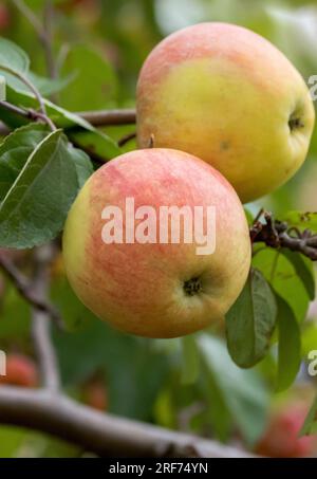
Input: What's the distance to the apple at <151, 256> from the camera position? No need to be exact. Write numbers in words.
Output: Five hundred fifty-five millimetres.
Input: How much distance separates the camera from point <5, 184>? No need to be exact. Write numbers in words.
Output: Five hundred ninety-one millimetres.
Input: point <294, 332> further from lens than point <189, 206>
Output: Yep.
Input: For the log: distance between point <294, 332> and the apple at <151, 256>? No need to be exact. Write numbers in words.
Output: One hundred nineteen millimetres.
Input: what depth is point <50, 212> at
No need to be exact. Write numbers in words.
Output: Five hundred ninety-one millimetres.
